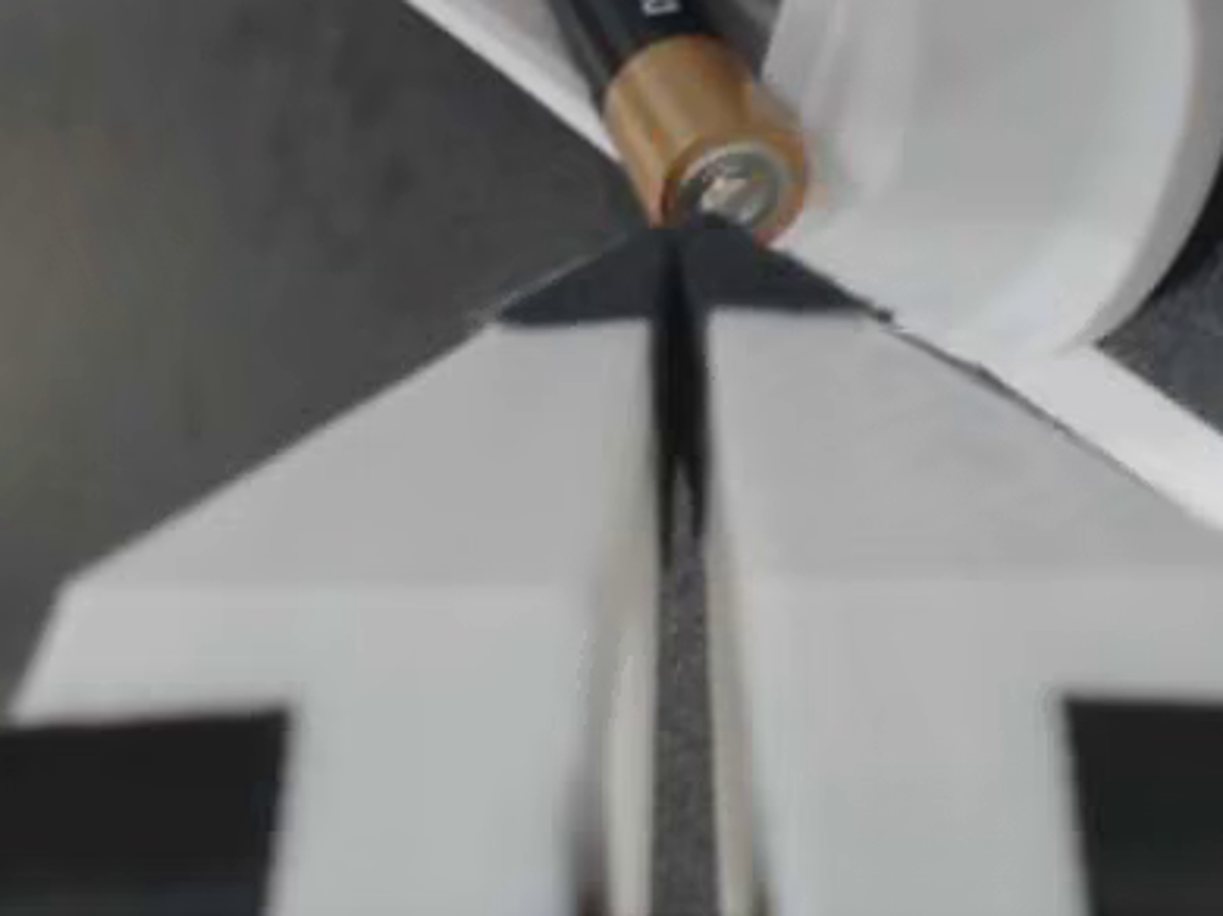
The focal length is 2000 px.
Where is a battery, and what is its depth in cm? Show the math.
Location: (710, 145)
Opposite edges: (604, 114), (716, 39)
Size in the image = √((716 − 604)² + (114 − 39)²) = 135 px
True size ≈ 1.2 cm
Depth = focal length × true size ÷ size in the image = 2000 × 1.2 ÷ 135 = 17.8 cm
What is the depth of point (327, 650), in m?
0.07
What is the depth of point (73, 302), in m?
0.33
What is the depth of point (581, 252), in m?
0.23
